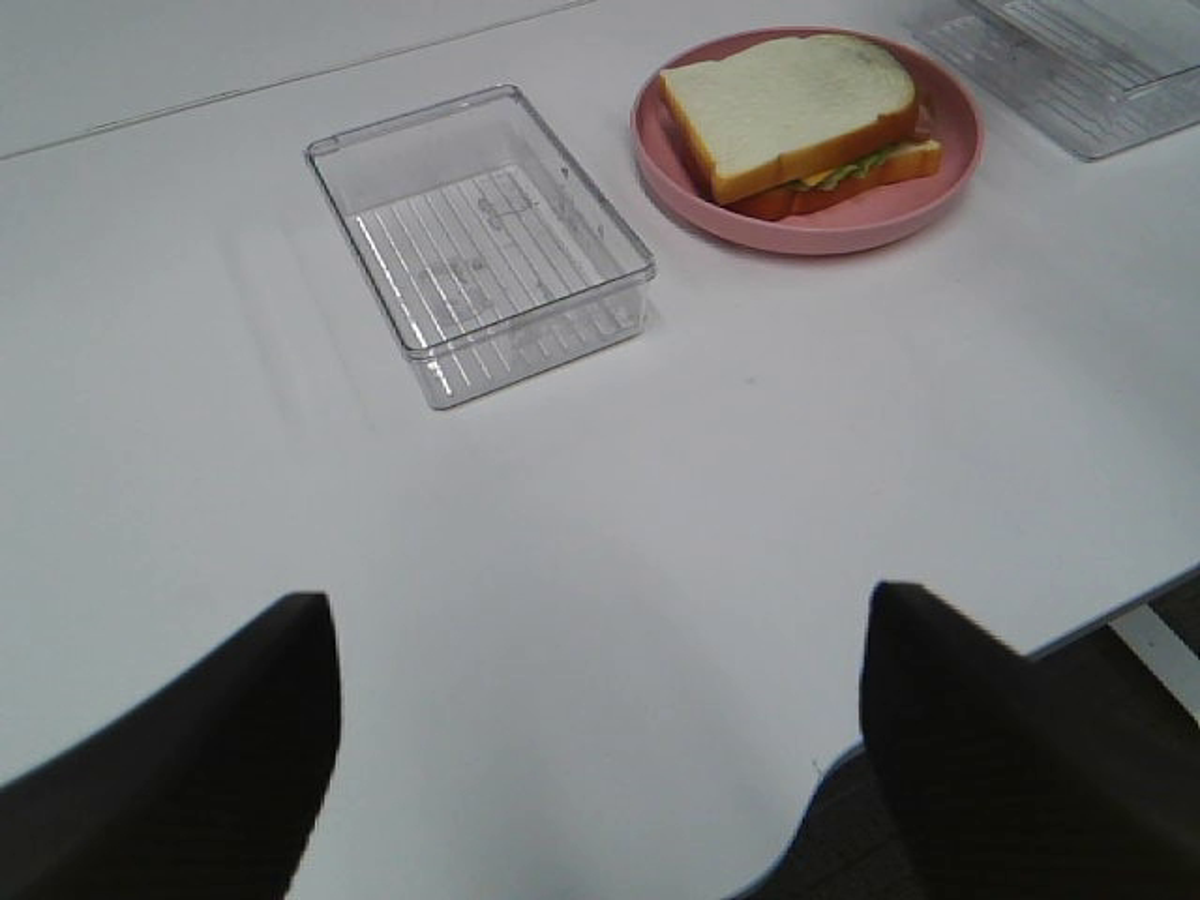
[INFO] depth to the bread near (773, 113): 54 cm
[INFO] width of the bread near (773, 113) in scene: 14 cm
